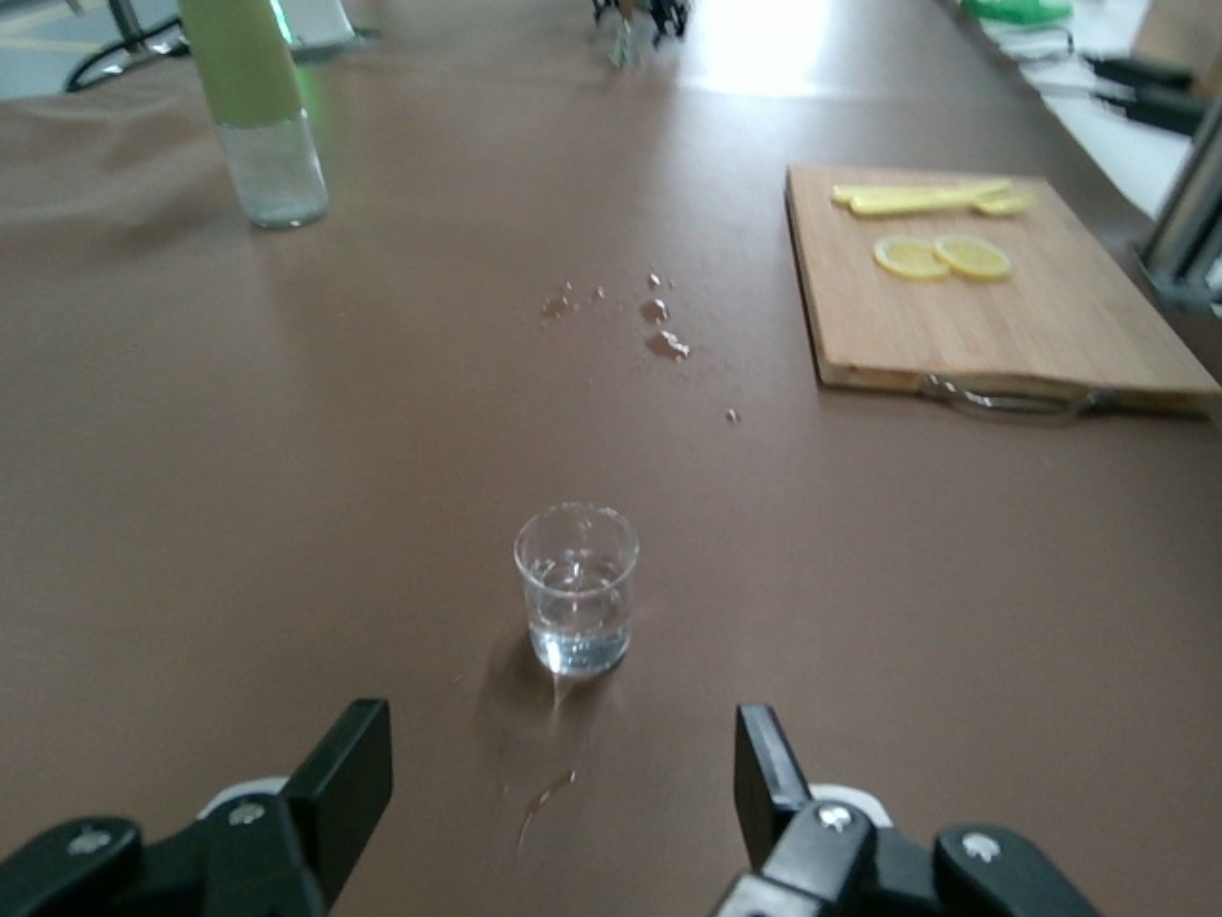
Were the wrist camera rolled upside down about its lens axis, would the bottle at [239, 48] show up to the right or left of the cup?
Right.
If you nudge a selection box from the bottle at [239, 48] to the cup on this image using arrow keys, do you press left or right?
Right.
